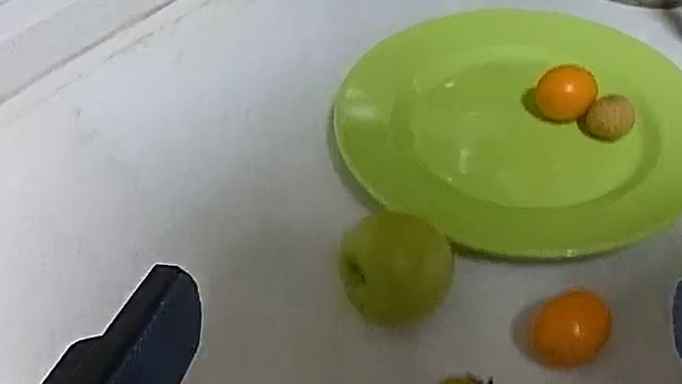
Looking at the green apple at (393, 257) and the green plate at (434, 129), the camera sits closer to the green apple.
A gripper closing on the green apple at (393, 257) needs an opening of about five centimetres.
